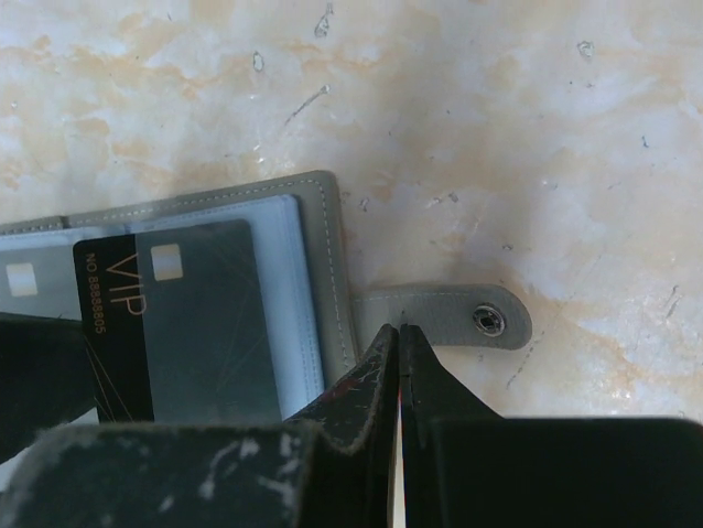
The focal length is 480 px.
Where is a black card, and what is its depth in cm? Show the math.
Pixel: (173, 322)
Edges: (88, 346), (264, 318)
Size in pixels = sqrt((264 - 88)^2 + (346 - 318)^2) = 178 px
Physical size: about 5.5 cm
Distance = focal length * physical size / size in pixels = 480 * 5.5 / 178 = 14.8 cm
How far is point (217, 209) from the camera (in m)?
0.159
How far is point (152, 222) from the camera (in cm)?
16.4
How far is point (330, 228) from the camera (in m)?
0.154
